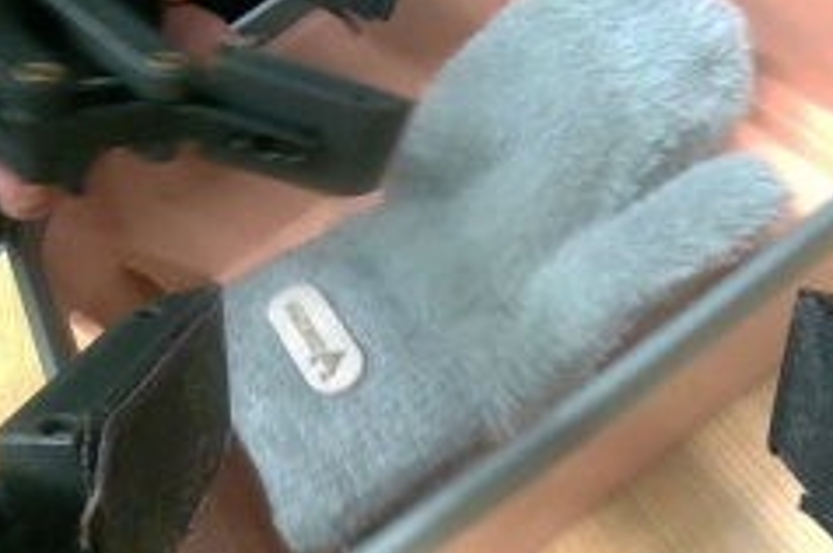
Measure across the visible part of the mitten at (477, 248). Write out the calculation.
Physical size ≈ 20.1 cm
Endpoints: (240, 436), (748, 34)
Apparent size = √((748 − 240)² + (436 − 34)²) = 648 px
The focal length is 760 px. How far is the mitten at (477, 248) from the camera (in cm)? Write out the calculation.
Depth = focal length × physical size / apparent size = 760 × 20.1 / 648 = 23.6 cm
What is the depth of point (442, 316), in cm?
21.1
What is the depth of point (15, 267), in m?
0.241
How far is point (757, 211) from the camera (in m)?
0.208
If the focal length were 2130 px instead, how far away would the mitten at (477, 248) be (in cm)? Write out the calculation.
Depth = focal length × physical size / apparent size = 2130 × 20.1 / 648 = 66.1 cm
